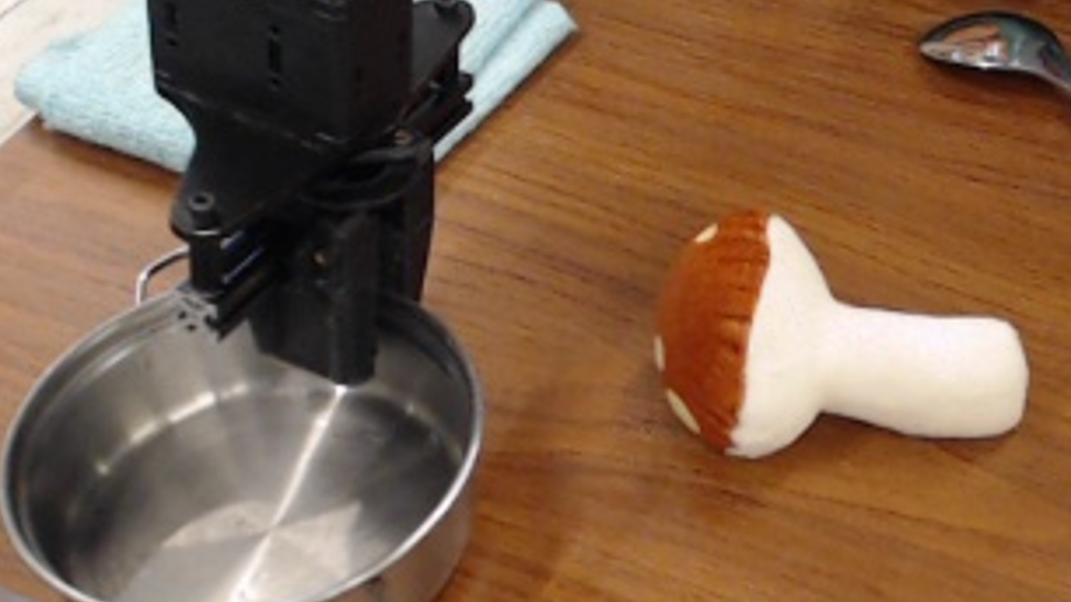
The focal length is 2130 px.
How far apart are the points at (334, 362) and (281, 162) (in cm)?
5.4
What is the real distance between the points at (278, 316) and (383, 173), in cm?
4.0
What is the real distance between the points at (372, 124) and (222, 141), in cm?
3.1
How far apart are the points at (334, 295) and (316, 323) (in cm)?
2.1
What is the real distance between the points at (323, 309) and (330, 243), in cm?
1.8
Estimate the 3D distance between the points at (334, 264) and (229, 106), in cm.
3.8
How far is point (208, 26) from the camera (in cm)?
42.3
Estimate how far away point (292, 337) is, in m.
0.469
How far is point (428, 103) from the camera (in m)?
0.476
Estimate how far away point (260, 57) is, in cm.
42.3
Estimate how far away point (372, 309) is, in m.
0.484
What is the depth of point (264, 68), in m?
0.424
